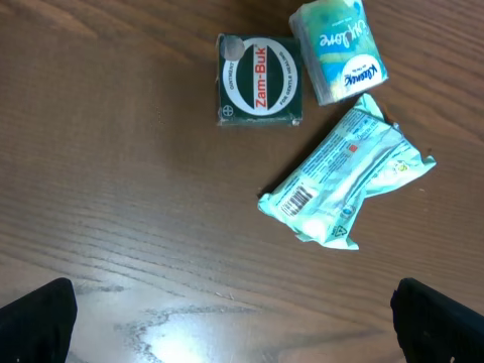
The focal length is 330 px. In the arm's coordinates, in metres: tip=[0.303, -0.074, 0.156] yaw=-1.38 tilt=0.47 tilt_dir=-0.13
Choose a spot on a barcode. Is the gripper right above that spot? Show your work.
Barcode: pixel (303, 197)
Going straight down, the gripper lands at: (197, 222)
Gap right in the picture ≈ 0.076 m
Gap up in the picture ≈ 0.022 m
Picture right, in the arm's axes = (cos(yaw), sin(yaw)) = (cos(-1.38), sin(-1.38)) = (0.190, -0.982)
Picture up, in the arm's axes = (-sin(yaw), cos(yaw)) = (0.982, 0.190)
Move = gap right × picture right + gap up × picture up = 0.076 × (0.190, -0.982) + 0.022 × (0.982, 0.190) = (0.036, -0.070) m
Goal = tip + move = (0.303, -0.074) + (0.036, -0.070) = (0.339, -0.144) m
Distance to move = √(0.036² + (-0.070)²) = 0.079 m
Lined up (within 0.02 m)? 0.079 ≥ 0.02, so no
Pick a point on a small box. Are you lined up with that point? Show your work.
Small box: pixel (260, 59)
Going straight down, the gripper lands at: (197, 222)
Gap right in the picture ≈ 0.042 m
Gap up in the picture ≈ 0.121 m
Picture right, in the arm's axes = (cos(yaw), sin(yaw)) = (cos(-1.38), sin(-1.38)) = (0.190, -0.982)
Picture up, in the arm's axes = (-sin(yaw), cos(yaw)) = (0.982, 0.190)
Move = gap right × picture right + gap up × picture up = 0.042 × (0.190, -0.982) + 0.121 × (0.982, 0.190) = (0.127, -0.018) m
Goal = tip + move = (0.303, -0.074) + (0.127, -0.018) = (0.430, -0.092) m
Distance to move = √(0.127² + (-0.018)²) = 0.128 m
Lined up (within 0.02 m)? 0.128 ≥ 0.02, so no
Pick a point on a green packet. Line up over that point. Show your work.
Green packet: pixel (365, 160)
Going straight down, the gripper lands at: (197, 222)
Gap right in the picture ≈ 0.120 m
Gap up in the picture ≈ 0.049 m
Picture right, in the arm's axes = (cos(yaw), sin(yaw)) = (cos(-1.38), sin(-1.38)) = (0.190, -0.982)
Picture up, in the arm's axes = (-sin(yaw), cos(yaw)) = (0.982, 0.190)
Move = gap right × picture right + gap up × picture up = 0.120 × (0.190, -0.982) + 0.049 × (0.982, 0.190) = (0.071, -0.109) m
Goal = tip + move = (0.303, -0.074) + (0.071, -0.109) = (0.374, -0.183) m
Distance to move = √(0.071² + (-0.109)²) = 0.130 m
Lined up before moving (within 0.02 m)? 0.130 ≥ 0.02, so no
